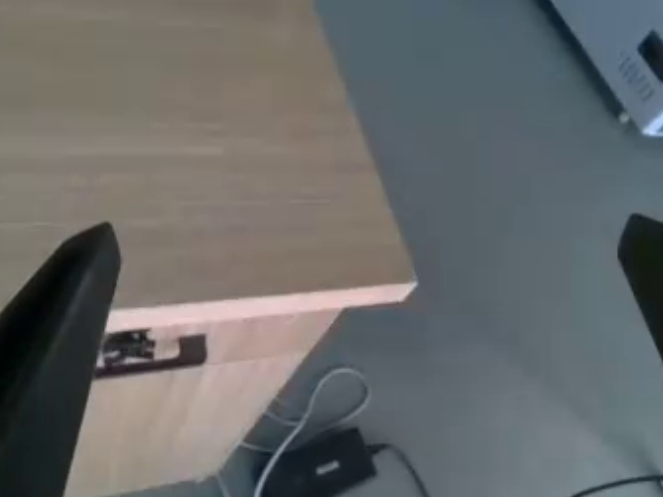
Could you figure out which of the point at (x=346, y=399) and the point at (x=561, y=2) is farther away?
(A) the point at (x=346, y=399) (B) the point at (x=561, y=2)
B
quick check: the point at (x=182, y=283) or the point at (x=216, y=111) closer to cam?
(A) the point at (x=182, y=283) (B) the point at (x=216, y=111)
A
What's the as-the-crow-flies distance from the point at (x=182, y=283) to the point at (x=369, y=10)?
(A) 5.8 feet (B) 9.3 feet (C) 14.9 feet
A
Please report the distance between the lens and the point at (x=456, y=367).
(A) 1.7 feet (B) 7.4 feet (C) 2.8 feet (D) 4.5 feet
D
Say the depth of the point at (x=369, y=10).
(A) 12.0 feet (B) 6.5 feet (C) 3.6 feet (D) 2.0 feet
B
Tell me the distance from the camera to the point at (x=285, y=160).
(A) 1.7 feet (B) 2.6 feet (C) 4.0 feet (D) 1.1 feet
A
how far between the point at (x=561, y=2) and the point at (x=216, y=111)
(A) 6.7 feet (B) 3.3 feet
A
